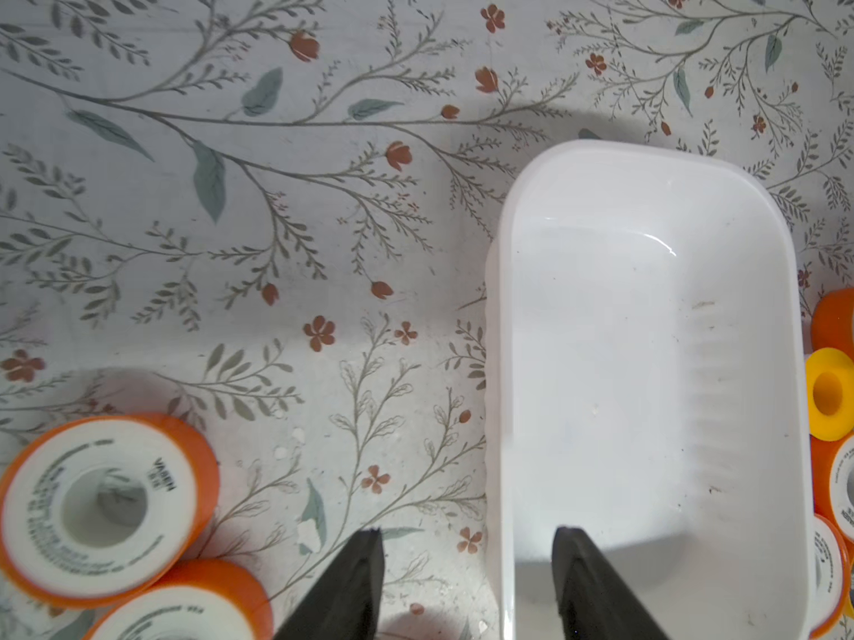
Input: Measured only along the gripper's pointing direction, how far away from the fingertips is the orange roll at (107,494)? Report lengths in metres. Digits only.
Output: 0.065
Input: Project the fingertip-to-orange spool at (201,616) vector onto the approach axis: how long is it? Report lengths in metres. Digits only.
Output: 0.033
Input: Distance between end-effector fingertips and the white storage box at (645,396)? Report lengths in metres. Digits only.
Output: 0.174
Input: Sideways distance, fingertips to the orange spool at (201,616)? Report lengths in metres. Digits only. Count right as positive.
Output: -0.120
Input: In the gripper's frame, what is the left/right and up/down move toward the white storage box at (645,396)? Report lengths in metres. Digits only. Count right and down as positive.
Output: (0.103, 0.050)
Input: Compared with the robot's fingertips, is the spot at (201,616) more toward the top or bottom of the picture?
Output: bottom
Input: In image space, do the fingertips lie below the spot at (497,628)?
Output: no
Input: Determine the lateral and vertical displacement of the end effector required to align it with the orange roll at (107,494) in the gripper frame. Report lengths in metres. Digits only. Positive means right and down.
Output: (-0.175, 0.056)
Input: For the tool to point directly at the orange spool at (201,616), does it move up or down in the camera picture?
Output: down
